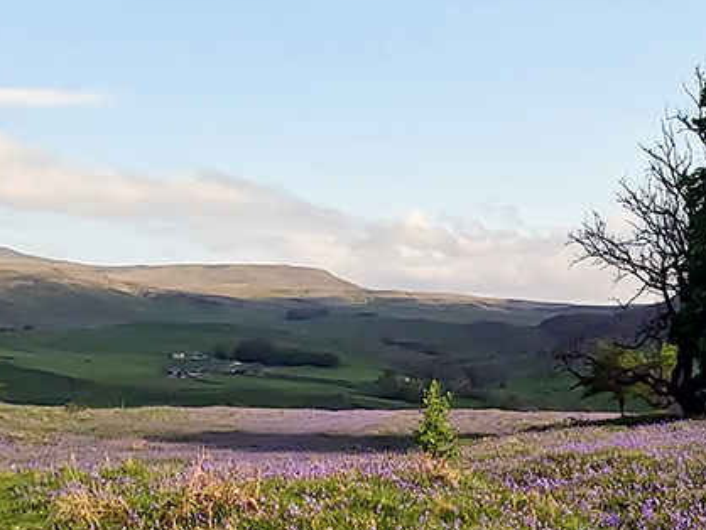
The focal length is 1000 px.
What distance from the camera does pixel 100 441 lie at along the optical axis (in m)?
37.4

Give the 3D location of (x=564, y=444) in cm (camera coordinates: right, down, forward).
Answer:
(526, 454, 2522)

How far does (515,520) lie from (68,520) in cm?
637

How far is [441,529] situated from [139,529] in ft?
13.4

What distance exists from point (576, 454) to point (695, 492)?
18.4 feet

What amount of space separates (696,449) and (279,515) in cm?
973

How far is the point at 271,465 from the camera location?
23.5 metres

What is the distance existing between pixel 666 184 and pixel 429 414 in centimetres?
2151

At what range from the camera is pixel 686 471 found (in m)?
16.5

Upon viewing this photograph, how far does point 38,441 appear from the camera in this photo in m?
36.8

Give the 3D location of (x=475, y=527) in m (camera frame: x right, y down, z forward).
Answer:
(1.53, 3.32, 12.55)

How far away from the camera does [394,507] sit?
1402 centimetres

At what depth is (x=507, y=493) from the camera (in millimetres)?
15316

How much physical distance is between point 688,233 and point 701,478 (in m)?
26.1

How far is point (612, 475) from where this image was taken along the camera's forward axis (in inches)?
672

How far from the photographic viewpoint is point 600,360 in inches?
1801

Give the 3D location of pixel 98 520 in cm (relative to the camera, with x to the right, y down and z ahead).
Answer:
(-362, 365, 1386)

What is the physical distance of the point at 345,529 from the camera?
12.8m
